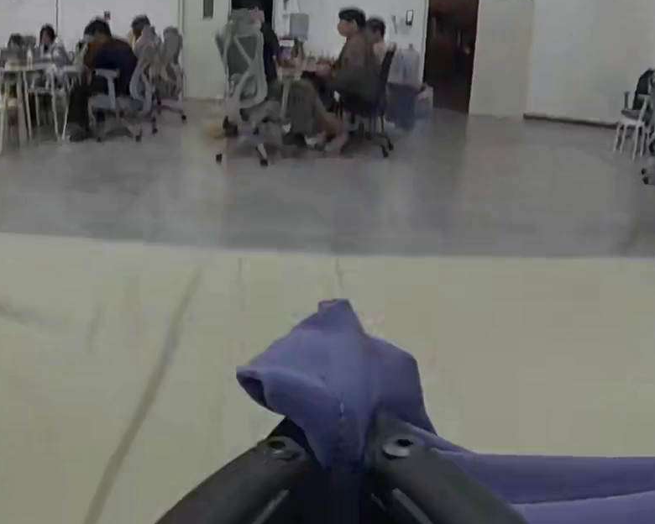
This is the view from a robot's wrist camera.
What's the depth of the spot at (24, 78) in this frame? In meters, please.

4.01

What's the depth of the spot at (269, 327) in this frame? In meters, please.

0.85

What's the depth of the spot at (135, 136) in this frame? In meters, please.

4.30

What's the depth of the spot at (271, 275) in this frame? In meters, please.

1.02

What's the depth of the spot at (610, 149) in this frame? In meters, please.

5.43

